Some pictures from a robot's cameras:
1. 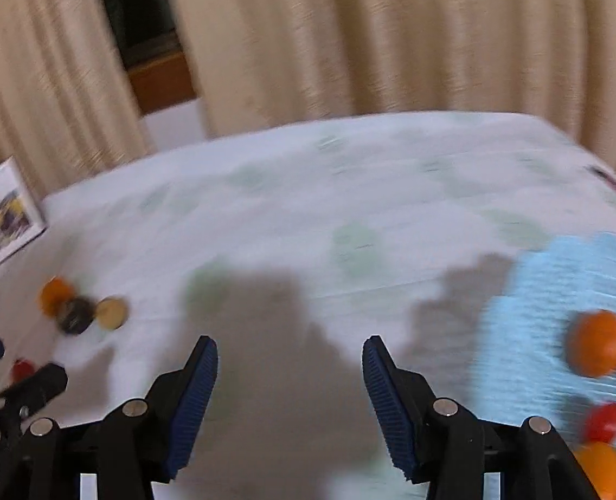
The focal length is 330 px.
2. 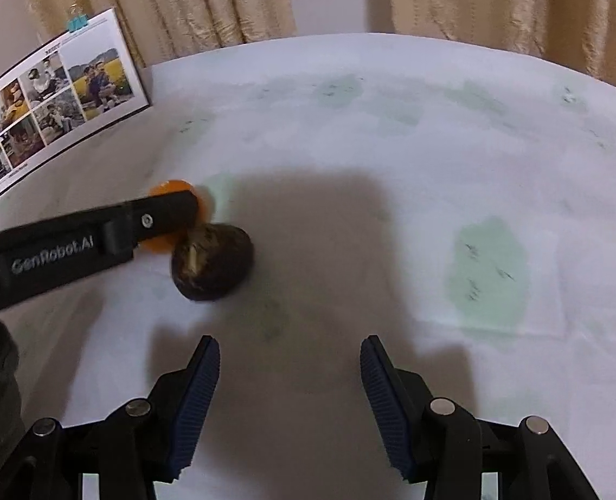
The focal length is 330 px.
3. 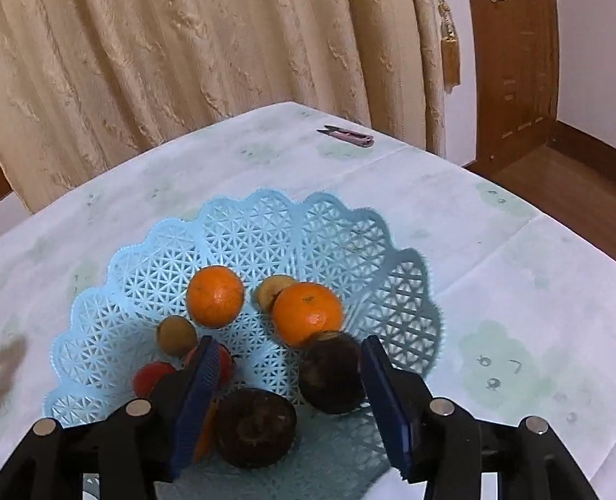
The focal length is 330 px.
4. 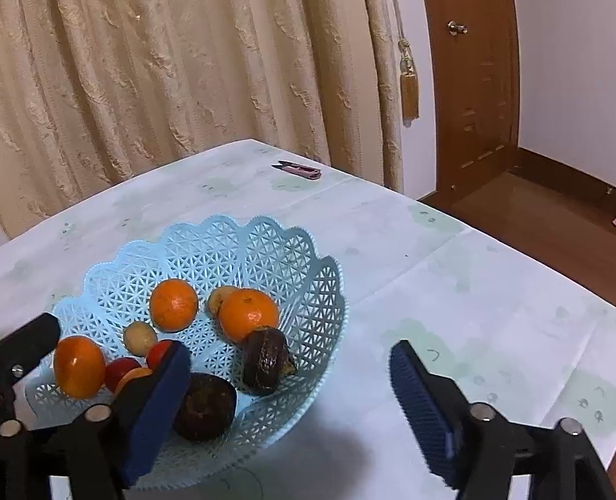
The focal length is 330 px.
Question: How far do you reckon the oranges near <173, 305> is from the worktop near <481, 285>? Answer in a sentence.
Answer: The straight-line distance between the oranges near <173, 305> and the worktop near <481, 285> is 23.2 cm.

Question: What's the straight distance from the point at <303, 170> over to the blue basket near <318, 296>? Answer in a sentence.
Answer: distance from the point at <303, 170> to the blue basket near <318, 296> is roughly 28.8 cm

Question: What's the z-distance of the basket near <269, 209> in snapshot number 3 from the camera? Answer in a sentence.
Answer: The basket near <269, 209> in snapshot number 3 is at a depth of 22.7 cm.

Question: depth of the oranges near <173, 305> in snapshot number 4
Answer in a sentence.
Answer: The depth of the oranges near <173, 305> in snapshot number 4 is 22.3 cm.

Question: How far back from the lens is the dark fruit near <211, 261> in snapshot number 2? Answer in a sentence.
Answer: Relative to the camera, the dark fruit near <211, 261> in snapshot number 2 sits at a depth of 14.1 cm.

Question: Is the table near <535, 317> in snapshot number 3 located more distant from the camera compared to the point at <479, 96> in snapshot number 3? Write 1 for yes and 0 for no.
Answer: 0

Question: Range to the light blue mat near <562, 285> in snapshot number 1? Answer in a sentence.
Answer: The light blue mat near <562, 285> in snapshot number 1 sits 15.7 cm from the camera.

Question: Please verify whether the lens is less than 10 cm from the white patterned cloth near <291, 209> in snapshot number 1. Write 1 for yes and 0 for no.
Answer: 0

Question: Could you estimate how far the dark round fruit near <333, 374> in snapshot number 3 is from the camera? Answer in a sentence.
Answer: The dark round fruit near <333, 374> in snapshot number 3 is at a depth of 13.9 cm.

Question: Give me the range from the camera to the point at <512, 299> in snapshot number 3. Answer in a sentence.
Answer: From where the picture was taken, the point at <512, 299> in snapshot number 3 is about 18.4 cm away.

